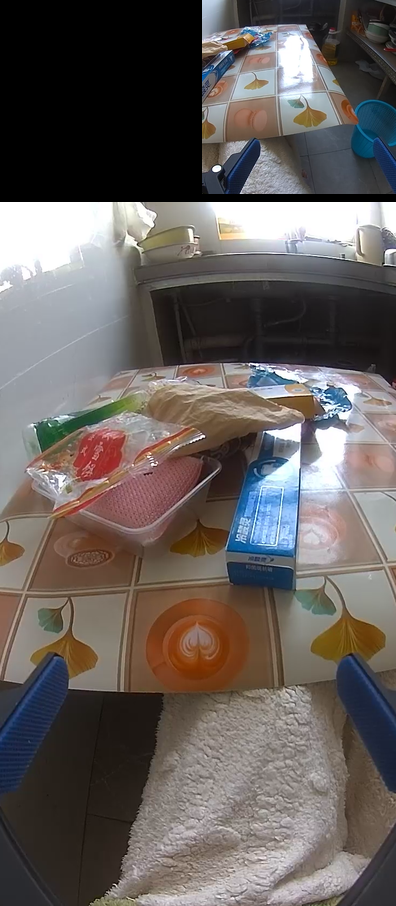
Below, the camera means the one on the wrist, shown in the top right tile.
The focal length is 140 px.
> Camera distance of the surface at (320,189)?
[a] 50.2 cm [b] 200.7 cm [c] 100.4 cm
[a] 50.2 cm
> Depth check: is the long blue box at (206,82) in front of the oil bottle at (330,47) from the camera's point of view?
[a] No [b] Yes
[b] Yes
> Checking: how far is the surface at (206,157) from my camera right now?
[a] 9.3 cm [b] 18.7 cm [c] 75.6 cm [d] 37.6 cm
[b] 18.7 cm
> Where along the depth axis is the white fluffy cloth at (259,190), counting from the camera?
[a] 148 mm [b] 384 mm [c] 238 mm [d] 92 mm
[a] 148 mm
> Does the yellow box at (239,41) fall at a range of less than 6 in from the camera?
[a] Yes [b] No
[b] No
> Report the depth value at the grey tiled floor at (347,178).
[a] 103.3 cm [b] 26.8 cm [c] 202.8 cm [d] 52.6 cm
[d] 52.6 cm
